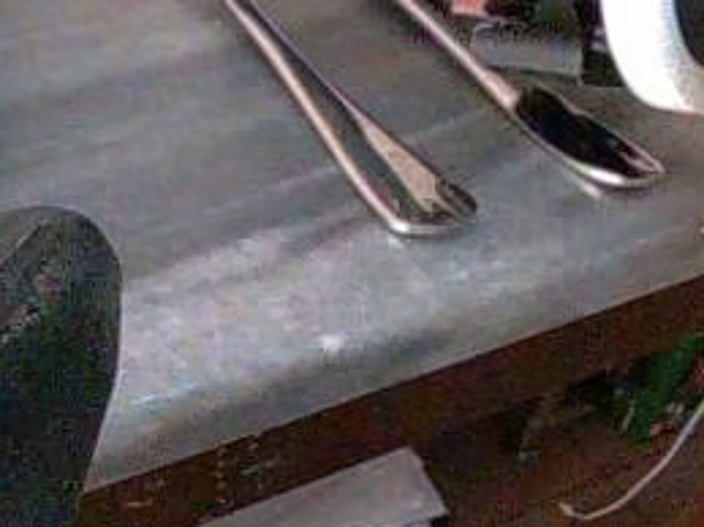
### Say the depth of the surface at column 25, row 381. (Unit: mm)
approx. 79 mm

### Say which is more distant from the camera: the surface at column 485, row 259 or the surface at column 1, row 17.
the surface at column 1, row 17

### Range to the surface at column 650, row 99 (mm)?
approx. 202 mm

